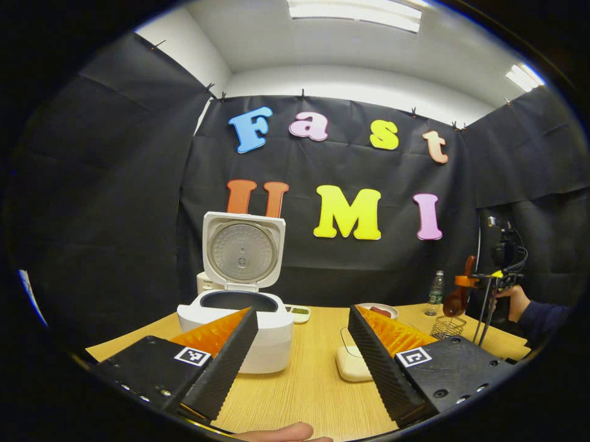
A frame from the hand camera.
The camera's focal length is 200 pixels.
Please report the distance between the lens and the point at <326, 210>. 99.6 cm
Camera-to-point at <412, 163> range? 98.3 cm
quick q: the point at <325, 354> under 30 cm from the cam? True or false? false
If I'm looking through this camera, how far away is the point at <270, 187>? 100.5 cm
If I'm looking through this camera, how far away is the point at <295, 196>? 100.3 cm
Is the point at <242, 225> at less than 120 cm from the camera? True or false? true
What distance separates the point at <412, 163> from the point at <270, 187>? 85.5 cm
